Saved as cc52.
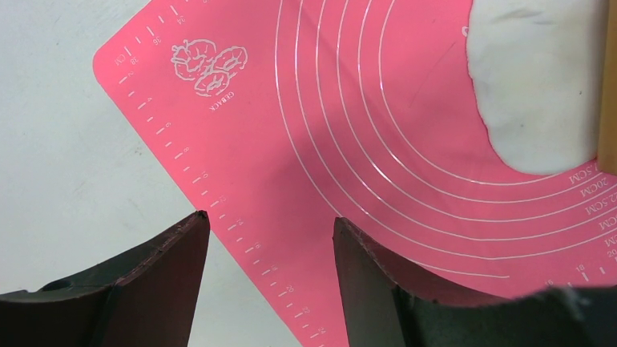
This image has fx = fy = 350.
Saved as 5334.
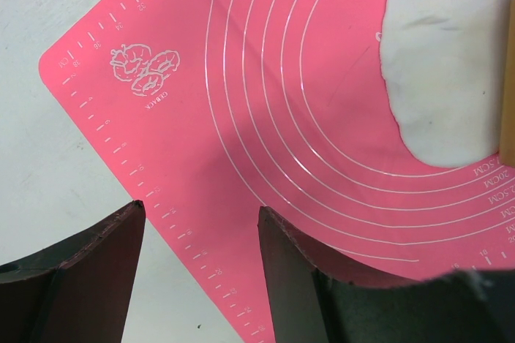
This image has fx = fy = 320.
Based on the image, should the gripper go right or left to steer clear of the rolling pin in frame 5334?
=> Left.
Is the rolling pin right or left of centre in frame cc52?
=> Right.
